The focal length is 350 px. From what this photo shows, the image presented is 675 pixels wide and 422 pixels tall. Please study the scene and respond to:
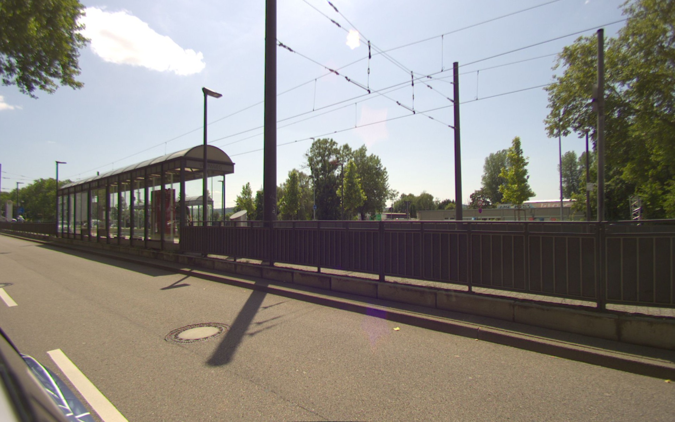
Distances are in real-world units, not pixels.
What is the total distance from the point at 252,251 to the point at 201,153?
4.61 meters

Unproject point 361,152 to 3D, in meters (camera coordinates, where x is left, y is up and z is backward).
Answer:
(-5.30, 10.19, -64.17)

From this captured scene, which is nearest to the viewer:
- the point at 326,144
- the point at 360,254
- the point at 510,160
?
the point at 360,254

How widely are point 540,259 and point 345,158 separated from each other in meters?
60.7

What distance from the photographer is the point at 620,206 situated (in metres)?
45.6

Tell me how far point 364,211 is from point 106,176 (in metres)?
60.8

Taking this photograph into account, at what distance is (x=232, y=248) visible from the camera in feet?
27.9

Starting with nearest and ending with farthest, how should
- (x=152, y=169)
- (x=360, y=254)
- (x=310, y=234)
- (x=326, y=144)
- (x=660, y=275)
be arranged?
1. (x=660, y=275)
2. (x=360, y=254)
3. (x=310, y=234)
4. (x=152, y=169)
5. (x=326, y=144)

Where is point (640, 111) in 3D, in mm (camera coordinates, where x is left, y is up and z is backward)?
(-19092, 5939, -21741)

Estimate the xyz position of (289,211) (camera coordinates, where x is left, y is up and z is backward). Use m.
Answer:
(6.43, -0.22, -52.76)

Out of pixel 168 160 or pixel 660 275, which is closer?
pixel 660 275

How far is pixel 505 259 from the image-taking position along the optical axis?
4.41 meters

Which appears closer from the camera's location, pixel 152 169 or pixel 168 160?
pixel 168 160

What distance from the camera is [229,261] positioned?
8.37m

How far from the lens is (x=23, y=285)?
7.88 meters

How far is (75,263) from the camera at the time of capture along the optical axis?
11.5m

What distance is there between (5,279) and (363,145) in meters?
60.4

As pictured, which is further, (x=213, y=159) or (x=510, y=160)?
(x=510, y=160)

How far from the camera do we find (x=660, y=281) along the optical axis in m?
3.45

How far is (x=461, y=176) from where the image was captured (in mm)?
17245

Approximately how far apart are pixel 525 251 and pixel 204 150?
31.6ft

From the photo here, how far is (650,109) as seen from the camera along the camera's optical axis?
20.4 meters

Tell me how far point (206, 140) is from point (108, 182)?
26.1 feet
